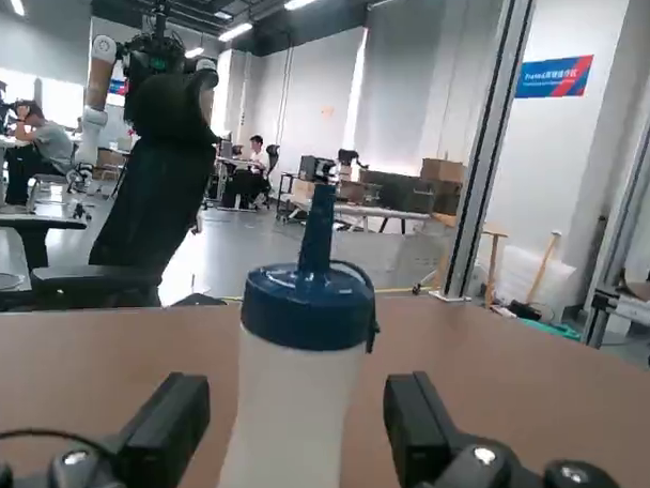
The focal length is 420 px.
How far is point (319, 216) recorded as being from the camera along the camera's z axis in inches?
6.50

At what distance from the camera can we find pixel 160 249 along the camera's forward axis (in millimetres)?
1036

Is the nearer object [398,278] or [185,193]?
[185,193]

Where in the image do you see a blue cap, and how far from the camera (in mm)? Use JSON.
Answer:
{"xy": [307, 304], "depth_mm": 147}

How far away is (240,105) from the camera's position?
6.23 metres

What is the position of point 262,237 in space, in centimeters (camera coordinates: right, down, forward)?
(-72.7, -8.0, 482.3)

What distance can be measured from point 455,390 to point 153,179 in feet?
3.16

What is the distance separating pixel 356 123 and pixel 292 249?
2.49m

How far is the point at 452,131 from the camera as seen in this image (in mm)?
4514

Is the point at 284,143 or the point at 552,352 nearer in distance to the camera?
the point at 552,352

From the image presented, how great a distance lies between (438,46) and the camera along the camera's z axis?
4755 millimetres

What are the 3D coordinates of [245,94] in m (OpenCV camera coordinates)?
(-1.200, -2.247, 6.246)

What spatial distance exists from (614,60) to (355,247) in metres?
2.32

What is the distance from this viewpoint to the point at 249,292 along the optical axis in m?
0.16

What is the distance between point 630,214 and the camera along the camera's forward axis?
1162 millimetres

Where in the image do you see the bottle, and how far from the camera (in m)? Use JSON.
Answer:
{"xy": [292, 417], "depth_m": 0.154}

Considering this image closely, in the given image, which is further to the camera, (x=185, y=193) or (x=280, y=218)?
(x=280, y=218)

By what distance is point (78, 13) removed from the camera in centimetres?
567.6

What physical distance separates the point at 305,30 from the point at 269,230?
3322mm
